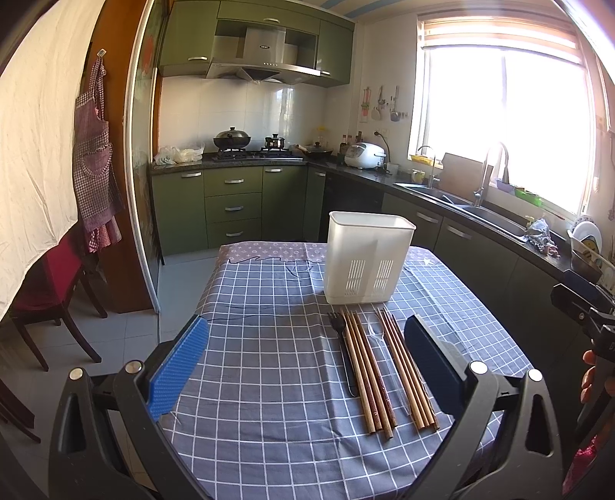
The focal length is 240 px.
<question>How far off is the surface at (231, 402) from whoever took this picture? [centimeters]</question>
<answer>approximately 23.5 centimeters</answer>
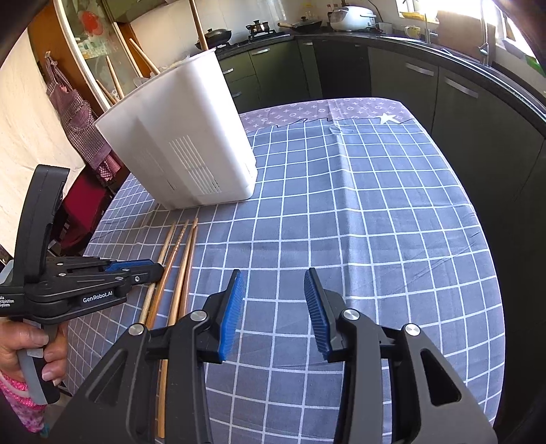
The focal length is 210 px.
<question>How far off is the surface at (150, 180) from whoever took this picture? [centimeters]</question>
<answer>approximately 21.4 centimeters</answer>
